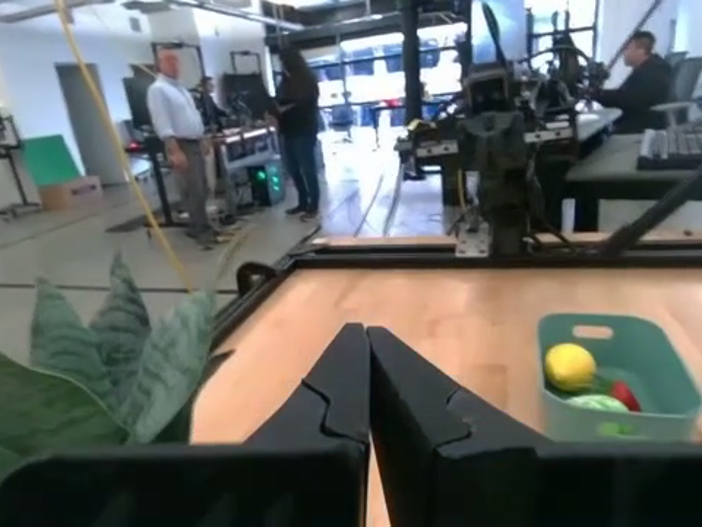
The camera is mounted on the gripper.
- The spot at column 389, row 25 farther than the spot at column 174, row 275 by? Tell me briefly.
- Just about 1.18 meters.
- For this photo, is the spot at column 215, row 170 or the spot at column 21, row 78 closer to the camera? Answer in a sentence.
- The spot at column 215, row 170 is closer to the camera.
- The spot at column 385, row 57 farther than the spot at column 157, row 106 by? Tell me briefly.
- Looks like 0.90 meters.
- What's the camera's distance to the spot at column 315, row 164? Answer in a sentence.
- The spot at column 315, row 164 sits about 3.86 meters away.
